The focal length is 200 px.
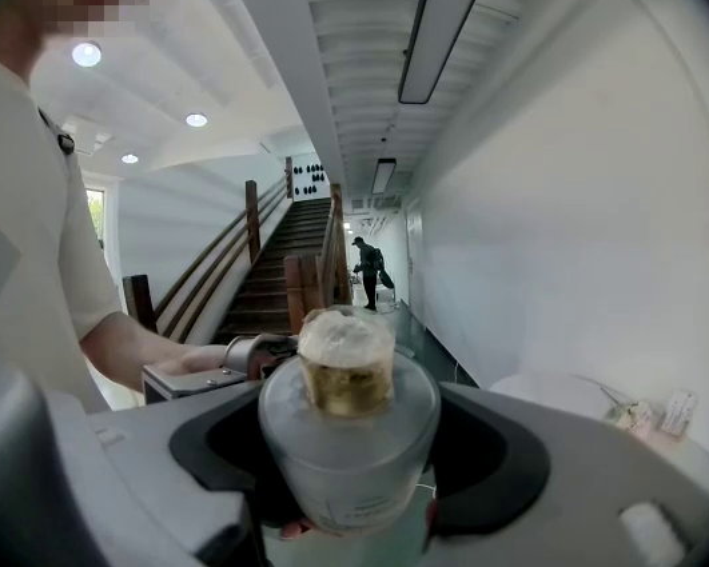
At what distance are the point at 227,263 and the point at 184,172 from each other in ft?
3.77

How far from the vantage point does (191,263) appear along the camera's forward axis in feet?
5.54

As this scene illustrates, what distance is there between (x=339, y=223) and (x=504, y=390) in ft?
9.06

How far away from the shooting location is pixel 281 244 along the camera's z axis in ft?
10.71

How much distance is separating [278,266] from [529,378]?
287.5cm

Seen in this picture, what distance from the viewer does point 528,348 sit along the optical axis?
0.97 meters

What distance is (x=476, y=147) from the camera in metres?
1.25

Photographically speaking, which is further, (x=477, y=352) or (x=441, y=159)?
(x=441, y=159)

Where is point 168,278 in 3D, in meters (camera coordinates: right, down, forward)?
(-1.632, -0.039, 1.402)

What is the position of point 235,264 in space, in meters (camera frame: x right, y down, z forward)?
(-1.581, -0.245, 2.450)

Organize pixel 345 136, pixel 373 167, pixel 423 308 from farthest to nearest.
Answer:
pixel 423 308 → pixel 373 167 → pixel 345 136

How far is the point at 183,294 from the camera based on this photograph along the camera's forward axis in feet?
5.11

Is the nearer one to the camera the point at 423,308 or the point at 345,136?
the point at 345,136

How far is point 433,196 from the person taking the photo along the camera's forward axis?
234.1cm

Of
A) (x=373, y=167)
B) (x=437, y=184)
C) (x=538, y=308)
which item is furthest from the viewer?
(x=373, y=167)

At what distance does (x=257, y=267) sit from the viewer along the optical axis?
9.150 ft

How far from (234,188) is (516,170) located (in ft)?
10.51

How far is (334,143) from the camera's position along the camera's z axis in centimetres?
169.5

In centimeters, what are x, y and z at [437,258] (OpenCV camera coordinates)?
(106.1, -32.3, 247.2)

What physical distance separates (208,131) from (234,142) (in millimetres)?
804

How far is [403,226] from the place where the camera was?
4079mm

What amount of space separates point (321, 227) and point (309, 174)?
3.30 m

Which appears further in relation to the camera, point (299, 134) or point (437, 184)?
point (299, 134)
